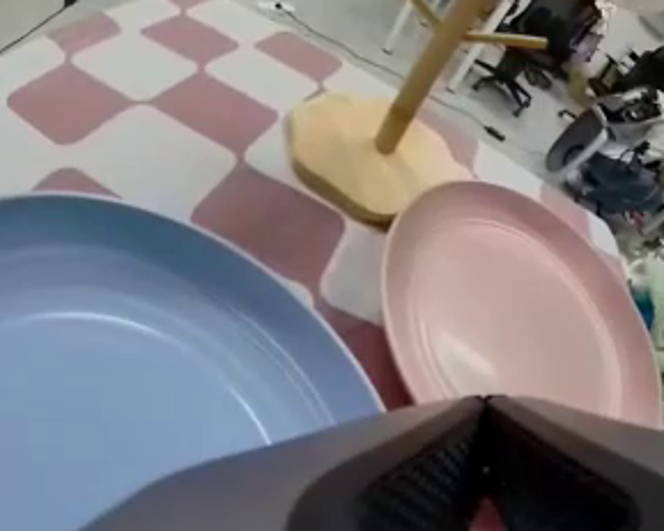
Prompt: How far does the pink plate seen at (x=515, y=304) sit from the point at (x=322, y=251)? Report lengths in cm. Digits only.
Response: 15.4

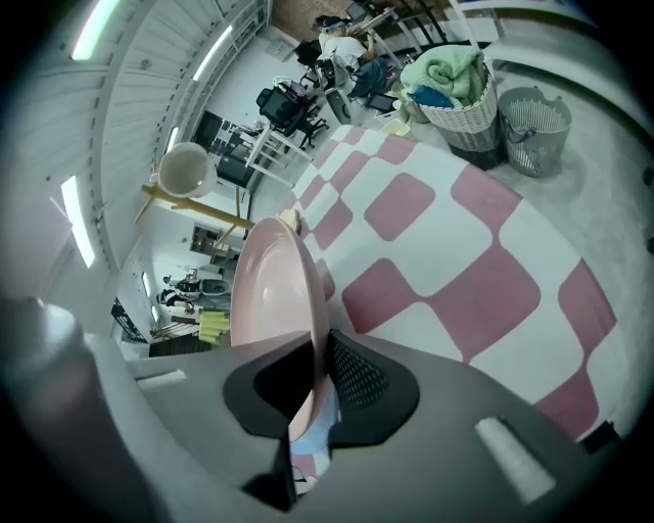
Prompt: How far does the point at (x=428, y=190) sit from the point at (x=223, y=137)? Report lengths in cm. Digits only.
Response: 586.5

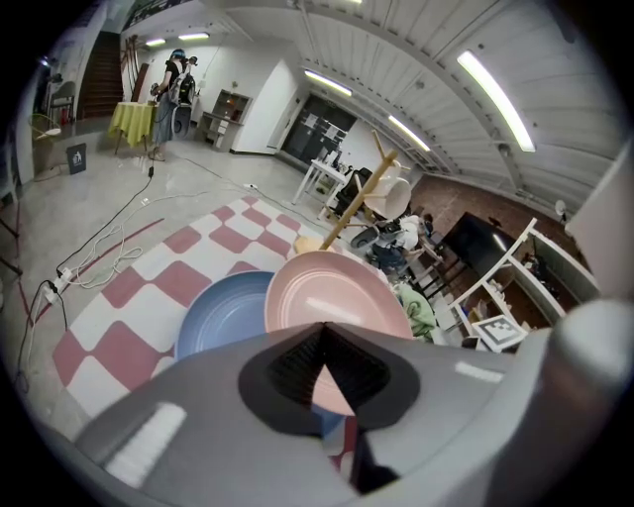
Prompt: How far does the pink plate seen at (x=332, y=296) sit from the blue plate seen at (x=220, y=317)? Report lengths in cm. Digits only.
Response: 18.6

